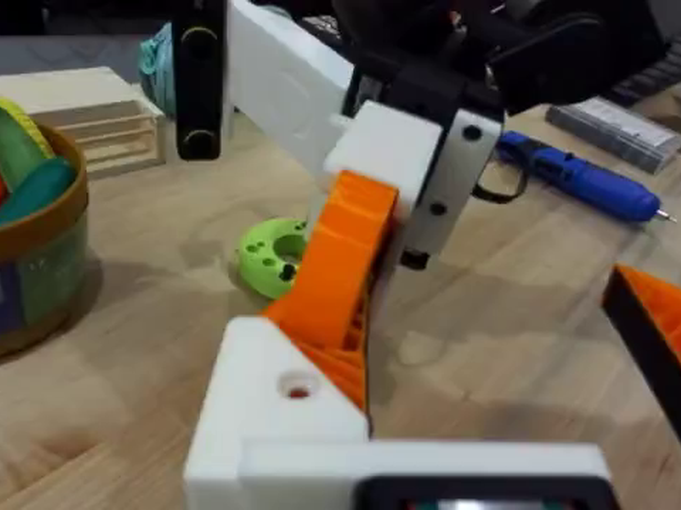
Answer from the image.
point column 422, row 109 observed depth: 205 millimetres
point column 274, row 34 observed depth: 250 millimetres
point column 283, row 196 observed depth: 504 millimetres
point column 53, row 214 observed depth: 277 millimetres
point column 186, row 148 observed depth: 309 millimetres
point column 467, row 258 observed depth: 482 millimetres
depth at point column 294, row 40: 249 millimetres
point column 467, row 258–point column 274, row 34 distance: 298 millimetres
